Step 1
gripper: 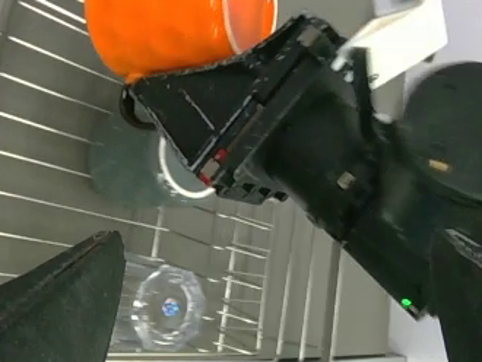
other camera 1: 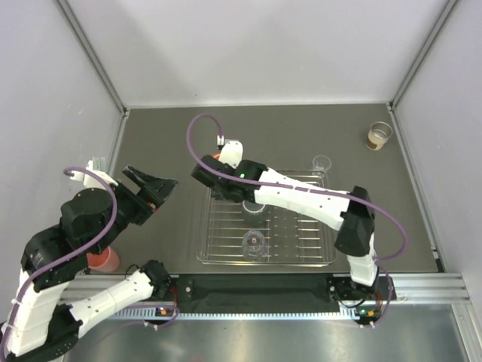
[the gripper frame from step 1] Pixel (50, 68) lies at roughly 49.5 cm from the camera.
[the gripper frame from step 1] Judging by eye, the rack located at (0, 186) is 45.9 cm from the camera.
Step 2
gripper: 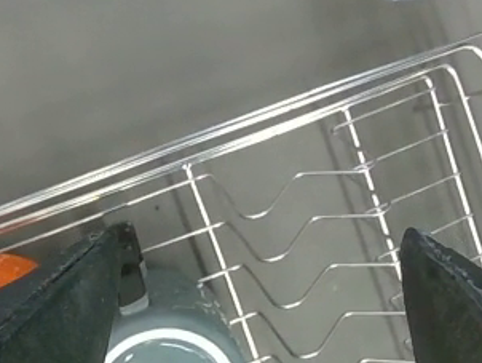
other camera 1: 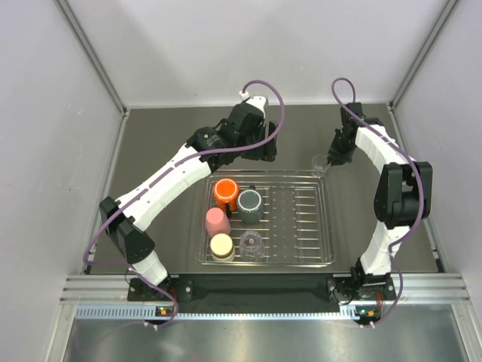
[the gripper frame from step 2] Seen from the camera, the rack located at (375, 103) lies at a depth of 42.8 cm.
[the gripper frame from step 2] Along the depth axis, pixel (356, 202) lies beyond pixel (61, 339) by 31.8 cm.
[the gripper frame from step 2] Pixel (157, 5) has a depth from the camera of 39.6 cm.
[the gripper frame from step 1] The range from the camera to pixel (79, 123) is 51.2 cm.
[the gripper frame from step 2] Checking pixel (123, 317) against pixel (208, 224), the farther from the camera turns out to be pixel (208, 224).
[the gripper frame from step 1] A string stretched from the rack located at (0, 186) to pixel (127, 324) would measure 15.1 cm.
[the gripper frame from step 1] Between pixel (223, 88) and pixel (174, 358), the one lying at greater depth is pixel (174, 358).
